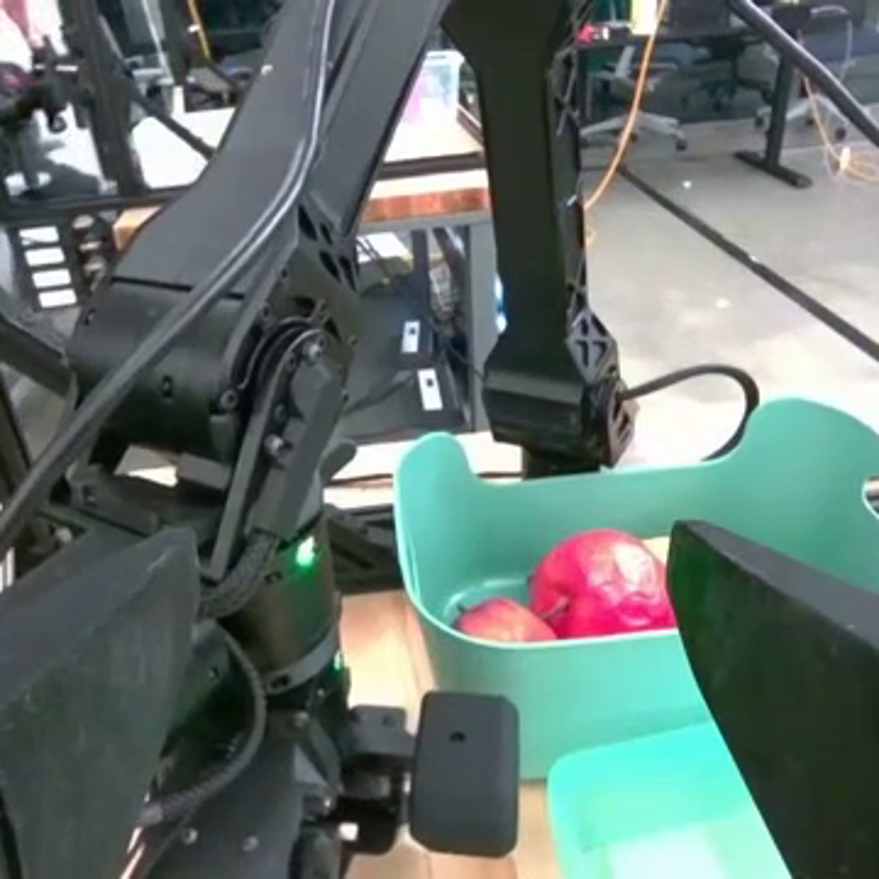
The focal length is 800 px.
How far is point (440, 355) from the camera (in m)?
2.260
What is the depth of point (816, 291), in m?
2.777
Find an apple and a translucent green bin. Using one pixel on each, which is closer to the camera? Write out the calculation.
Apple: at (496, 621), depth ≈ 42.4 cm
Translucent green bin: at (606, 692), depth ≈ 34.9 cm
Comparison: 34.9 < 42.4
Closer: translucent green bin
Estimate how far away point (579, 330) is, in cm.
45.5
